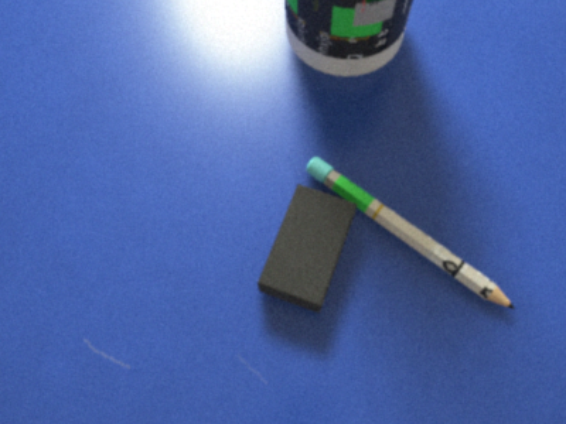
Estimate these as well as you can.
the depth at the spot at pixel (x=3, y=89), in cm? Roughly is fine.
30cm.
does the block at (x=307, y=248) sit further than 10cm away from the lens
Yes.
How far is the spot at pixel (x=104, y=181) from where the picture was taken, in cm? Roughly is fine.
28cm.
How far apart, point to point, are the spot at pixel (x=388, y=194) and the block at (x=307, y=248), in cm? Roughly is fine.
6cm.
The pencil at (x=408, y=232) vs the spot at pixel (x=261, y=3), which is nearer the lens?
The pencil at (x=408, y=232).
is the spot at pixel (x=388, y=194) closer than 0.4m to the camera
Yes.
